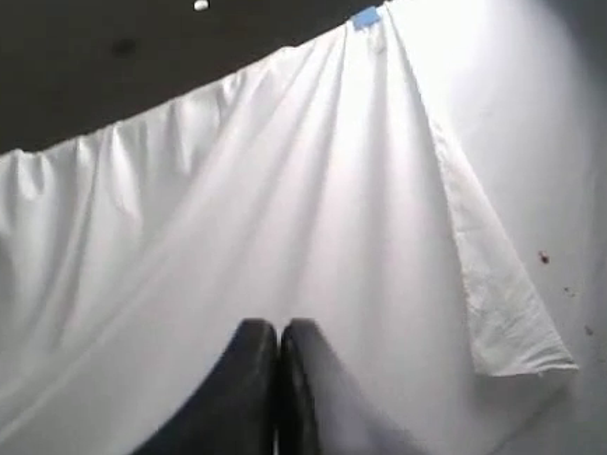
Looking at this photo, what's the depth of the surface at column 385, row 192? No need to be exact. 1.2 metres
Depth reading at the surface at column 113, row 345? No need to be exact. 1.3 metres
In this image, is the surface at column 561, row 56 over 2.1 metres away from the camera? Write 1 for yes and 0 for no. 0
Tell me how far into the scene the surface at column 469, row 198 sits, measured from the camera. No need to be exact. 1.2 metres
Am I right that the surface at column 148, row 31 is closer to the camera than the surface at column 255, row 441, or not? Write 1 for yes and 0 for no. 0
